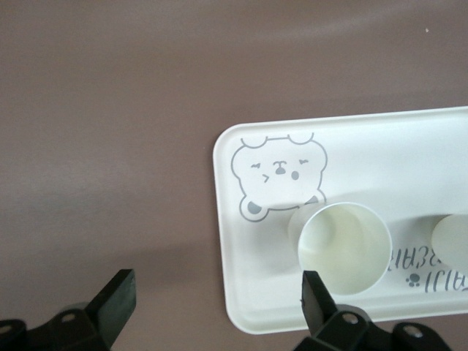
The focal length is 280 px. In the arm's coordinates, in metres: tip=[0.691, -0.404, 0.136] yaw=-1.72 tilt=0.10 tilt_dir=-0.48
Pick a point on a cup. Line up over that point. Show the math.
Cup: at (340, 239)
Where the gripper would land: (222, 238)
Error right in the image ~ 0.127 m
Error up in the image ~ -0.005 m
Image right, in the arm's axes = (cos(yaw), sin(yaw)) = (cos(-1.72), sin(-1.72)) = (-0.149, -0.989)
Image up, in the arm's axes = (-sin(yaw), cos(yaw)) = (0.989, -0.149)
Move = error right * image right + error up * image up = 0.127 * (-0.149, -0.989) + (-0.005) * (0.989, -0.149) = (-0.024, -0.125) m
Goal = tip + move = (0.691, -0.404) + (-0.024, -0.125) = (0.667, -0.529) m
Distance to move = sqrt((-0.024)**2 + (-0.125)**2) = 0.127 m
Lined up to begin with (within 0.02 m)? 0.127 >= 0.02, so no
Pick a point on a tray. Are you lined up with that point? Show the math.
Tray: at (398, 164)
Where the gripper would land: (222, 238)
Error right in the image ~ 0.193 m
Error up in the image ~ 0.076 m
Image right, in the arm's axes = (cos(yaw), sin(yaw)) = (cos(-1.72), sin(-1.72)) = (-0.149, -0.989)
Image up, in the arm's axes = (-sin(yaw), cos(yaw)) = (0.989, -0.149)
Move = error right * image right + error up * image up = 0.193 * (-0.149, -0.989) + 0.076 * (0.989, -0.149) = (0.046, -0.202) m
Goal = tip + move = (0.691, -0.404) + (0.046, -0.202) = (0.737, -0.606) m
Distance to move = sqrt(0.046**2 + (-0.202)**2) = 0.207 m
Lined up (within 0.02 m)? 0.207 >= 0.02, so no
